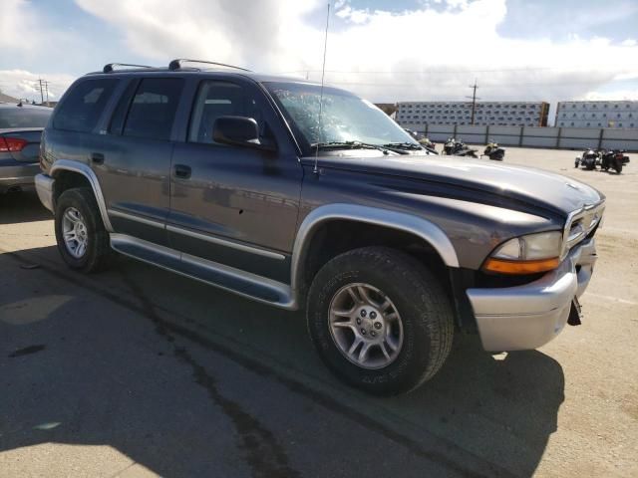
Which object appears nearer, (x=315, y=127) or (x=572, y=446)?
(x=572, y=446)

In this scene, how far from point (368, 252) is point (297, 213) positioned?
0.51 meters

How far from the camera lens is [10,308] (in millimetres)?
3867

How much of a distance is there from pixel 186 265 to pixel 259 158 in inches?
43.9

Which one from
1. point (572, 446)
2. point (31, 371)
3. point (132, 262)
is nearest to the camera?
point (572, 446)

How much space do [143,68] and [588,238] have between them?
3939 mm

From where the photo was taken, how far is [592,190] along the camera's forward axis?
326 cm

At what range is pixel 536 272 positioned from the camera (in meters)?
2.36

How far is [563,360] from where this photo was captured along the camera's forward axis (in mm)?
3254

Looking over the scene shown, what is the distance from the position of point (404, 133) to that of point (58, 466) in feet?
10.7

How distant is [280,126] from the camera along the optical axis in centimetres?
307

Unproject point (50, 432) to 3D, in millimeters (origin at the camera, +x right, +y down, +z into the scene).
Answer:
(-1322, 954, 2371)

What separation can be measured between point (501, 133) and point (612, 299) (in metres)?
63.3

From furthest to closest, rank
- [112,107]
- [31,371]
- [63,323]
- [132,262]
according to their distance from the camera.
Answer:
1. [132,262]
2. [112,107]
3. [63,323]
4. [31,371]

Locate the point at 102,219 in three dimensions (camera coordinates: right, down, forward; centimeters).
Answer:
(-199, -18, 442)

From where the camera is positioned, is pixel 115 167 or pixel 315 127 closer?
pixel 315 127

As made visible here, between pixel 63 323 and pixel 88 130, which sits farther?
pixel 88 130

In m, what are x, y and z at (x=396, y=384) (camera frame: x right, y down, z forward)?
(0.42, 0.79, 2.62)

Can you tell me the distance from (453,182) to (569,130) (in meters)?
64.6

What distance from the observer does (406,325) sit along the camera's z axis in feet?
8.23

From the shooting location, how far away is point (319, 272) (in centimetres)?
283

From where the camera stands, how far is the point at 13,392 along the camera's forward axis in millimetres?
2686

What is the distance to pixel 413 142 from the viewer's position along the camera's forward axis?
12.8 ft
